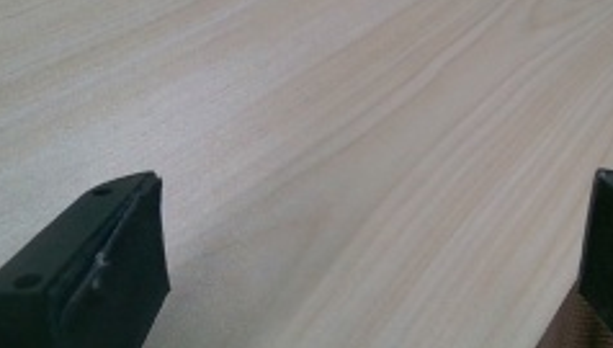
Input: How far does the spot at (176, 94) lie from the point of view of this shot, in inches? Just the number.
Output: 6.2
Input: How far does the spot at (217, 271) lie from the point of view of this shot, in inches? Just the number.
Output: 5.5
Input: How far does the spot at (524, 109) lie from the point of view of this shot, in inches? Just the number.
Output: 8.2
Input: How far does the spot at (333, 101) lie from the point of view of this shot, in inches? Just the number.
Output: 7.0
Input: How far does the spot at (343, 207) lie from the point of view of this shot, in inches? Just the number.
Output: 6.4
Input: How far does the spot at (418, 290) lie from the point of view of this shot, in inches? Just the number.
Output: 6.2
